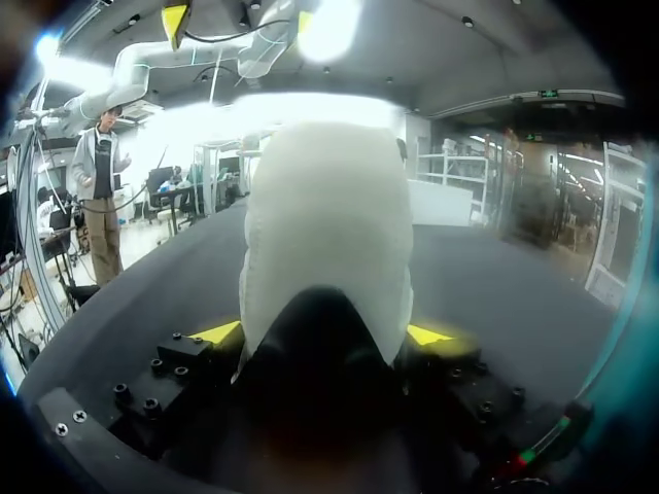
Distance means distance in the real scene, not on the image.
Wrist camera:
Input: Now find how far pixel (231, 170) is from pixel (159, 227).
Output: Approximately 181 centimeters.
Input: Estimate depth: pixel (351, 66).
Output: Approximately 295 centimeters.
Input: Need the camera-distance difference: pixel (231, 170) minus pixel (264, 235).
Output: 371 centimeters farther.
